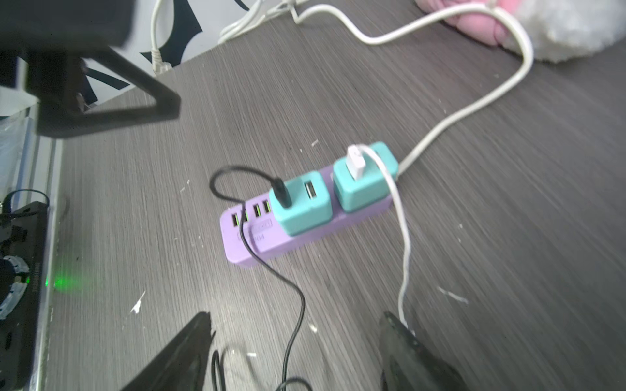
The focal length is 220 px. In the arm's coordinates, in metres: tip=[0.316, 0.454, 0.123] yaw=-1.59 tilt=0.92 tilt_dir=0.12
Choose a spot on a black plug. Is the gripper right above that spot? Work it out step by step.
Black plug: at (281, 193)
Where the gripper would land: (325, 316)
Gap right in the picture ≈ -0.017 m
Gap up in the picture ≈ 0.067 m
Picture right, in the arm's axes = (cos(yaw), sin(yaw)) = (cos(-1.59), sin(-1.59)) = (-0.019, -1.000)
Picture up, in the arm's axes = (-sin(yaw), cos(yaw)) = (1.000, -0.019)
Move = gap right · picture right + gap up · picture up = -0.017 · (-0.019, -1.000) + 0.067 · (1.000, -0.019) = (0.067, 0.016) m
New position = tip + move = (0.316, 0.454) + (0.067, 0.016) = (0.383, 0.470) m
Distance to move = √(0.067² + 0.016²) = 0.069 m
Lined up (within 0.02 m)? 0.069 ≥ 0.02, so no
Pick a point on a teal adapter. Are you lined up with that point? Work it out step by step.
Teal adapter: at (309, 212)
Where the gripper would land: (325, 316)
Gap right in the picture ≈ -0.002 m
Gap up in the picture ≈ 0.060 m
Picture right, in the arm's axes = (cos(yaw), sin(yaw)) = (cos(-1.59), sin(-1.59)) = (-0.019, -1.000)
Picture up, in the arm's axes = (-sin(yaw), cos(yaw)) = (1.000, -0.019)
Move = gap right · picture right + gap up · picture up = -0.002 · (-0.019, -1.000) + 0.060 · (1.000, -0.019) = (0.060, 0.001) m
New position = tip + move = (0.316, 0.454) + (0.060, 0.001) = (0.376, 0.455) m
Distance to move = √(0.060² + 0.001²) = 0.060 m
Lined up (within 0.02 m)? 0.060 ≥ 0.02, so no
